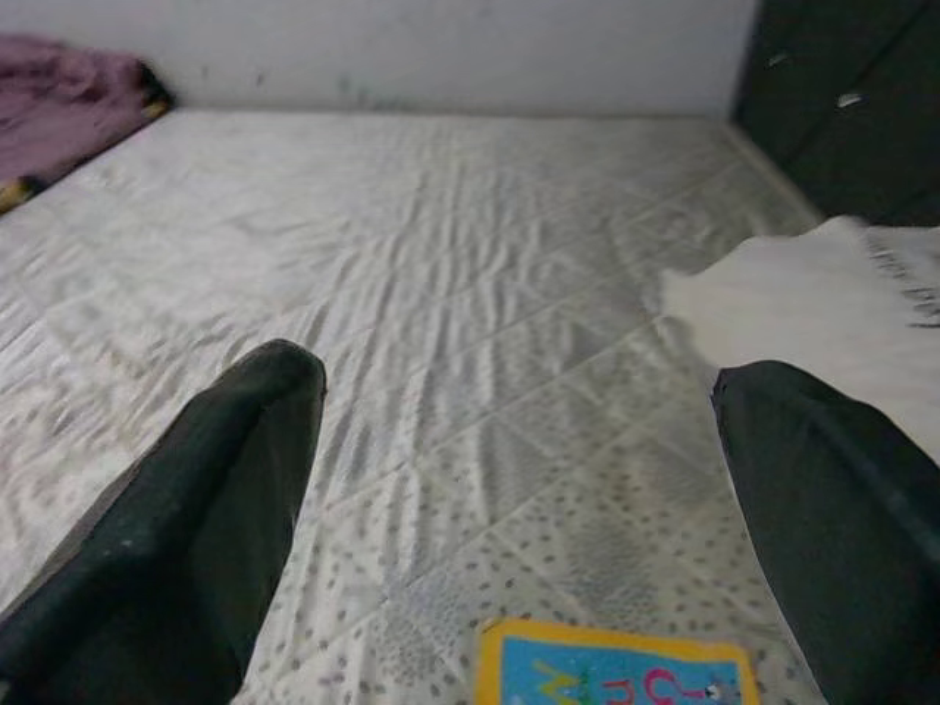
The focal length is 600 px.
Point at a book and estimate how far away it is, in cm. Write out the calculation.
Position in the image: (616, 669)
Edge pixels: (476, 661), (749, 661)
Apparent span = 749 − 476 = 273 px
Physical span ≈ 19.2 cm
Distance from the camera = focal length × physical span ÷ apparent span = 600 × 19.2 ÷ 273 = 42.2 cm
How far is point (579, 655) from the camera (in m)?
0.419
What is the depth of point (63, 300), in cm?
77.6
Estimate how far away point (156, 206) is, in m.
0.989
